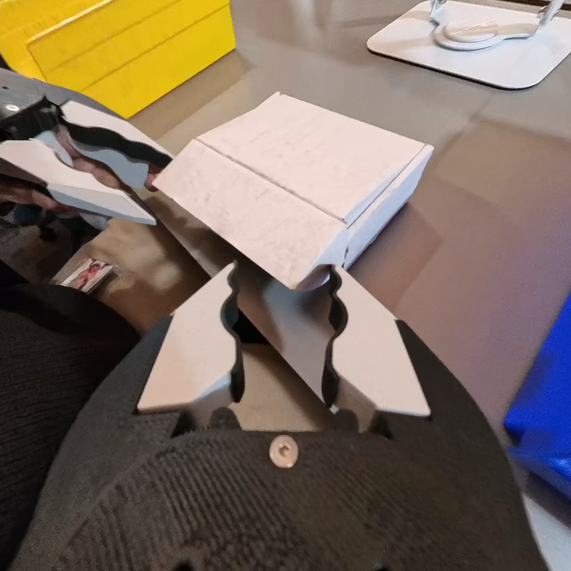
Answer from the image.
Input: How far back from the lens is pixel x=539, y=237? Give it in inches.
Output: approximately 7.6 in
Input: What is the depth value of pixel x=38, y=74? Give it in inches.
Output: approximately 14.6 in
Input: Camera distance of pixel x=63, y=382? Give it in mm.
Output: approximately 184 mm
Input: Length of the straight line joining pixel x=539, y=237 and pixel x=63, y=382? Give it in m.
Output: approximately 0.391 m
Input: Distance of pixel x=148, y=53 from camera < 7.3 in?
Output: no
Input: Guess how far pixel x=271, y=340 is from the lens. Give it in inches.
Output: approximately 7.3 in
